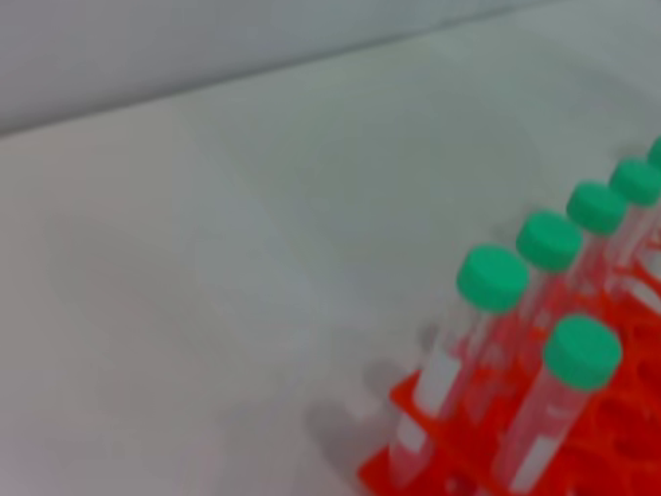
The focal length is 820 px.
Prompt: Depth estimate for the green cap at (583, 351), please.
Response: The depth is 229 millimeters.

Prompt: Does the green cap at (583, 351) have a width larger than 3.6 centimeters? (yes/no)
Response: no

